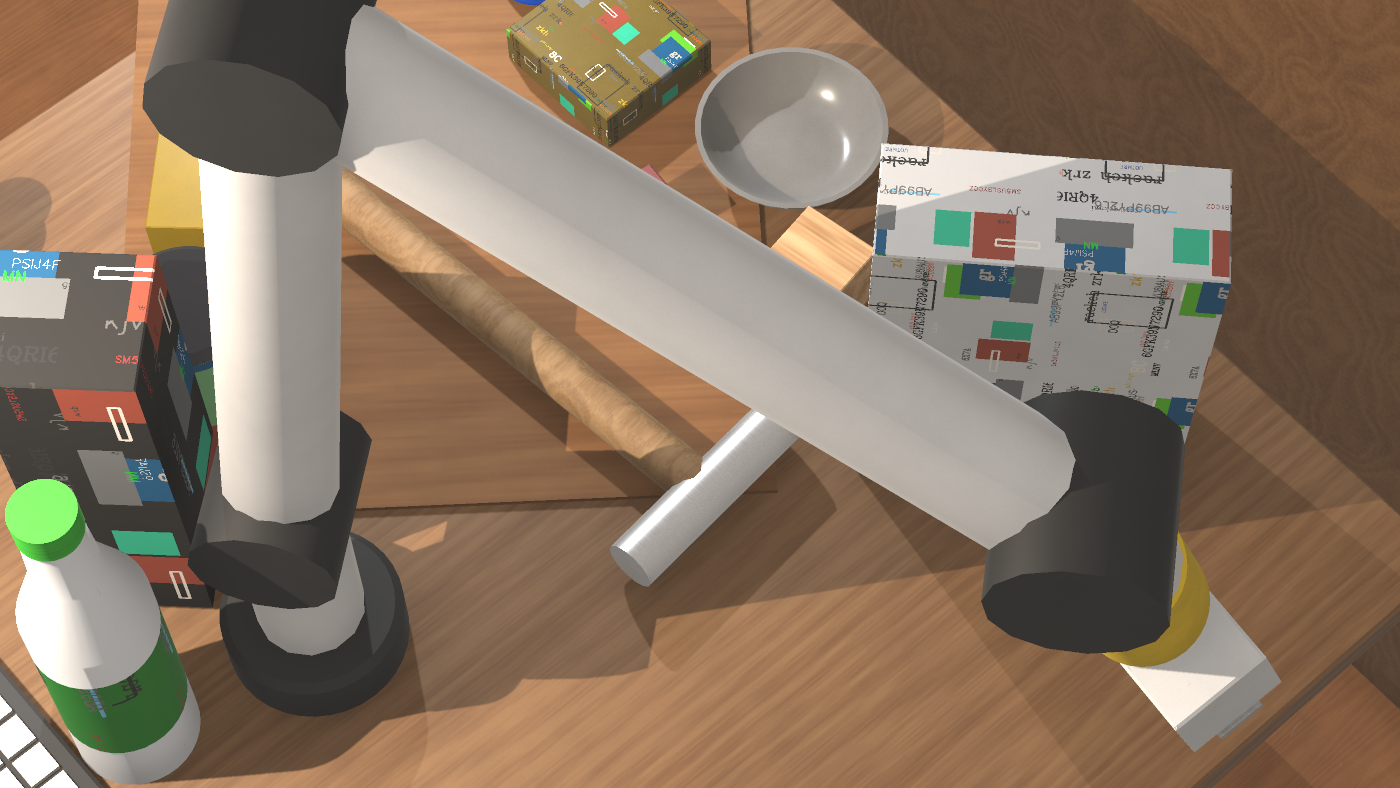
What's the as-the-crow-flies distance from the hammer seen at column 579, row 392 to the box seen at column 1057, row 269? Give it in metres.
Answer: 0.29
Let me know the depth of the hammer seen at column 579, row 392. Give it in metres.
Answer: 1.49
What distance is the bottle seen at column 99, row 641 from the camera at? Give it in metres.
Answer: 1.29
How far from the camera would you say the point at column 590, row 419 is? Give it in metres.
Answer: 1.49
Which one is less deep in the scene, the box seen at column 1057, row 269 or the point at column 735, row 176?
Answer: box seen at column 1057, row 269
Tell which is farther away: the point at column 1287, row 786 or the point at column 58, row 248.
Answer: point at column 1287, row 786
